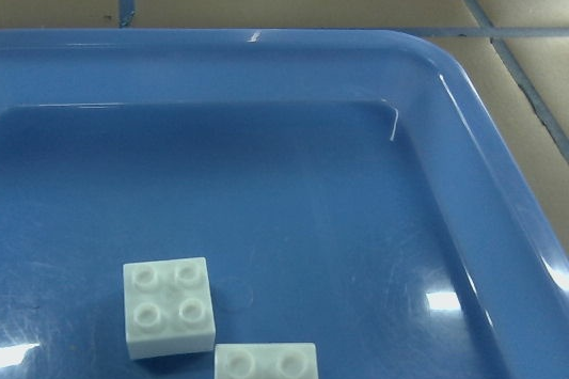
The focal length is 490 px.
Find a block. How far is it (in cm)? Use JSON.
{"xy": [169, 309], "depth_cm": 18.0}
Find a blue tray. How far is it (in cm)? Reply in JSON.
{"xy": [335, 167], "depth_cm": 25.1}
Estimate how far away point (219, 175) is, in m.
0.242
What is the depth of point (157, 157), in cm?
24.5
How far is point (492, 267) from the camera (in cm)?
21.6
